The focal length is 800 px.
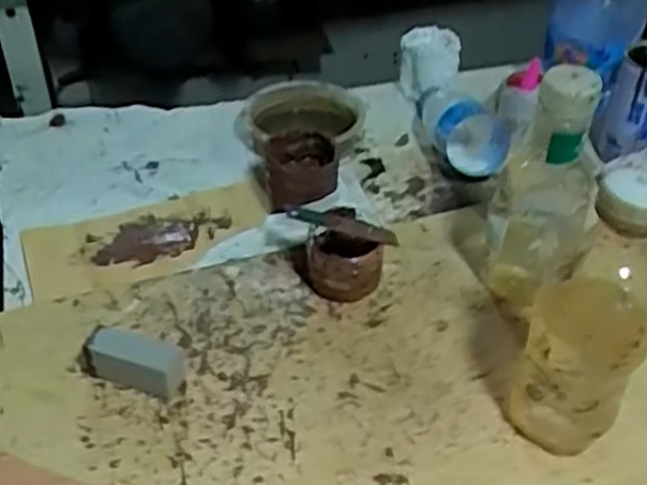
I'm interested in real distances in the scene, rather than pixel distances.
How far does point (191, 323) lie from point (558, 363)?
28.6 centimetres

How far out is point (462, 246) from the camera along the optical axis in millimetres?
709

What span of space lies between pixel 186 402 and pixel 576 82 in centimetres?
35.6

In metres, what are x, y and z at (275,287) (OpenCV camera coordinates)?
(-0.040, 0.038, 0.664)

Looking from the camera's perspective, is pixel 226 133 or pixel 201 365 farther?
pixel 226 133

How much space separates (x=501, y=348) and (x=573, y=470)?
0.366 ft

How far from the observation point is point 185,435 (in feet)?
1.840

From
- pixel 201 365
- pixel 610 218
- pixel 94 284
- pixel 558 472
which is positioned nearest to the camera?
pixel 610 218

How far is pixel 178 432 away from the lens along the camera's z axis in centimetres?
56.3

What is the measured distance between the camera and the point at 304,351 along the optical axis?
61.7 cm

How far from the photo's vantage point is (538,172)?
0.571 meters

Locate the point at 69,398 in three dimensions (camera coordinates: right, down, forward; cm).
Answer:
(-18.7, 11.5, 58.4)

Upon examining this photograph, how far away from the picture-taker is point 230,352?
0.614m

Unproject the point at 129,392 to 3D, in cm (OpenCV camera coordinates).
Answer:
(-14.3, 11.0, 58.6)

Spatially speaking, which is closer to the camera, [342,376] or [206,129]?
[342,376]

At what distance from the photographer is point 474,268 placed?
0.699 meters

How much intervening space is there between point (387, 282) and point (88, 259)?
10.28 inches

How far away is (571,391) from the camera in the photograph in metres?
0.509

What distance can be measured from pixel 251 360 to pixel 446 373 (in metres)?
0.149

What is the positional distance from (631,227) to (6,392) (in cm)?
43.6

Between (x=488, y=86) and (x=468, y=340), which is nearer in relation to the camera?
(x=468, y=340)

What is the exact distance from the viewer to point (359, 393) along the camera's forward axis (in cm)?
58.9

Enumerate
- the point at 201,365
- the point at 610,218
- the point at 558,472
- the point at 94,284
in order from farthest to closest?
the point at 94,284 → the point at 201,365 → the point at 558,472 → the point at 610,218
